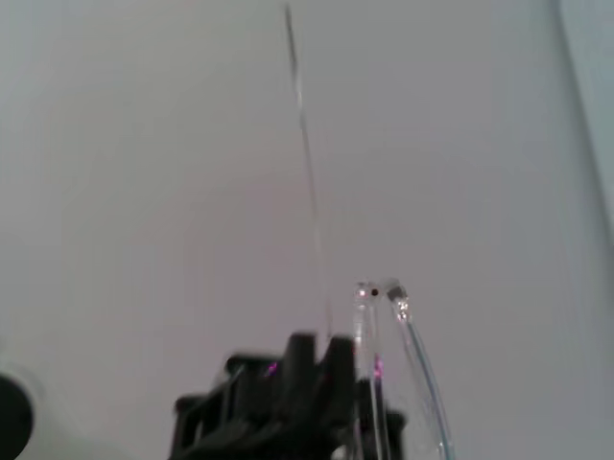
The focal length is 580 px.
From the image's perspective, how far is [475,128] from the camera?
727 mm

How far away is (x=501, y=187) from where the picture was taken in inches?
28.46

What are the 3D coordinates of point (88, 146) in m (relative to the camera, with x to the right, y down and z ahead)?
(-0.264, -0.100, 0.687)

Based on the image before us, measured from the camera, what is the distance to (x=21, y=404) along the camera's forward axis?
2.065 feet

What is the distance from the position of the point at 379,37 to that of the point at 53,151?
1.361 feet

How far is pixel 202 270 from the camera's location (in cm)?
68.3

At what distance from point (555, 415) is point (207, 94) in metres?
0.57

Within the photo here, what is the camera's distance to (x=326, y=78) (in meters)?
0.71

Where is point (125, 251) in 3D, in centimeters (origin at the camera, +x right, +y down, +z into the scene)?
(-21.9, 2.4, 67.9)

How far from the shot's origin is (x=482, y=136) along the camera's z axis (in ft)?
2.38

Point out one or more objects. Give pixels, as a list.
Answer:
- glasses (408, 375)

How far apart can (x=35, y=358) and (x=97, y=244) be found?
142mm

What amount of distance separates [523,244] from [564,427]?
223 millimetres

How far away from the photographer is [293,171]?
0.70 metres

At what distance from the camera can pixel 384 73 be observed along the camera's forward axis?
2.368ft
